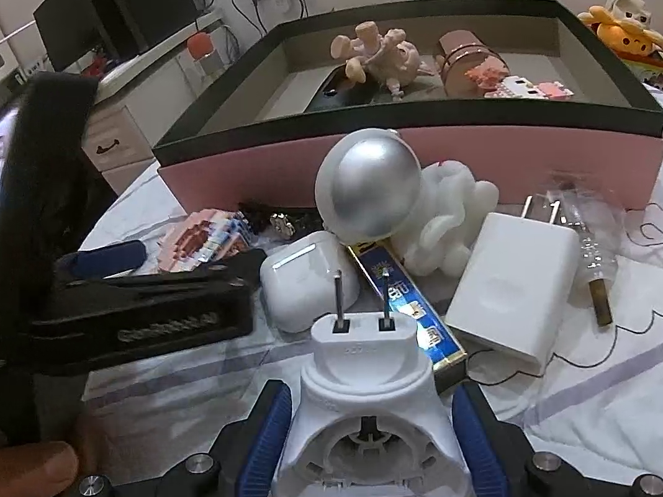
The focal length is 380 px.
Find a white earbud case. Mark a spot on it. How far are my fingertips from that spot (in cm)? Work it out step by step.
Where the fingertips would meet: pixel (373, 400), depth ≈ 12.9 cm
White earbud case: pixel (309, 285), depth ≈ 16.1 cm
Forward = object depth - fingertip depth = 16.1 - 12.9 = 3.2 cm
Right of the fingertips ≈ -2.7 cm
Down from the fingertips ≈ -4.0 cm
Distance = √(forward² + right² + down²) = √(3.2² + (-2.7)² + (-4.0)²) = 5.8 cm
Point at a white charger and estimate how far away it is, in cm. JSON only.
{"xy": [514, 285], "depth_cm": 13.0}
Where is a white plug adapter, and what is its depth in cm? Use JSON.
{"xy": [371, 409], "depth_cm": 8.9}
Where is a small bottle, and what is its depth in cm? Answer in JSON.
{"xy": [595, 267], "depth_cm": 14.0}
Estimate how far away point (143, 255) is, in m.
0.220
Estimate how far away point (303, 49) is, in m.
0.333
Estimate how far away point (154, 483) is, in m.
0.069
